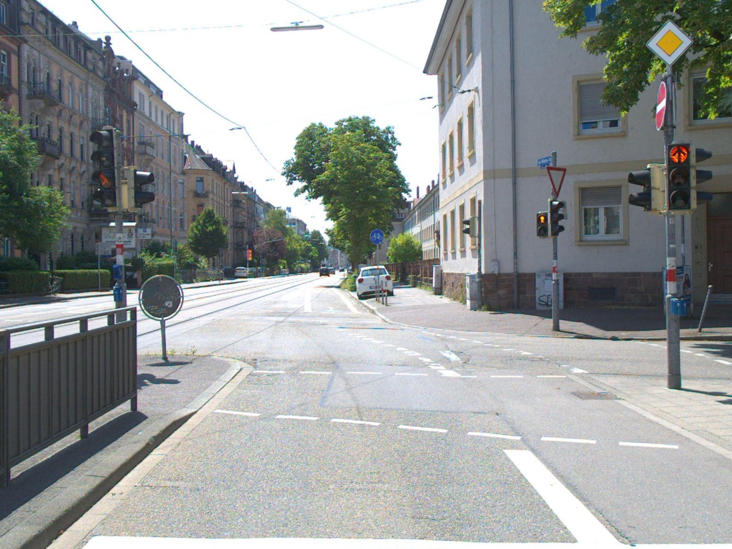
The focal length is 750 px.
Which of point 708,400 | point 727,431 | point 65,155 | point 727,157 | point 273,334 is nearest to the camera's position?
point 727,431

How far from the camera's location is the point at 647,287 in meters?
21.7

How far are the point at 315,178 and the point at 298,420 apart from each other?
54.7m

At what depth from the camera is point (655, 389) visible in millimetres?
9778

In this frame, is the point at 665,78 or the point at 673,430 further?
the point at 665,78

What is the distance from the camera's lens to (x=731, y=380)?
10335mm

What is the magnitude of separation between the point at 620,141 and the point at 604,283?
397 centimetres

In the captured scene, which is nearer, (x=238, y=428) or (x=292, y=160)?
(x=238, y=428)

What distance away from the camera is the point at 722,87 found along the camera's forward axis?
17813 millimetres

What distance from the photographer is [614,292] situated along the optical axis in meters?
22.1

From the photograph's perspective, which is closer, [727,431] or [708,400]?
[727,431]

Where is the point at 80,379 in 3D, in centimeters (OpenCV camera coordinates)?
(-230, 81, 607)

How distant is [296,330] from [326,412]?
1049 centimetres

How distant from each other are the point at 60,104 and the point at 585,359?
5275 centimetres

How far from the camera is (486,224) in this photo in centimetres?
2330

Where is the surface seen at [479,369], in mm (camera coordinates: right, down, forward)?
(1776, 1404, 11764)

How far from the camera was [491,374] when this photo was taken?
36.3ft

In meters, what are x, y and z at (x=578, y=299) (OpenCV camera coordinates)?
(6.30, 0.72, 22.47)

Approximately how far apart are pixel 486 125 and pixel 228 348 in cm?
1270

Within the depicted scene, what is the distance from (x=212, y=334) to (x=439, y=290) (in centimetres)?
1915

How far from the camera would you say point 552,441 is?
6.91 meters

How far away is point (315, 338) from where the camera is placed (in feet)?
52.1

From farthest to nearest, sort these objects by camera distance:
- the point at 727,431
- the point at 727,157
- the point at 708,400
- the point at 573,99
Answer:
1. the point at 573,99
2. the point at 727,157
3. the point at 708,400
4. the point at 727,431
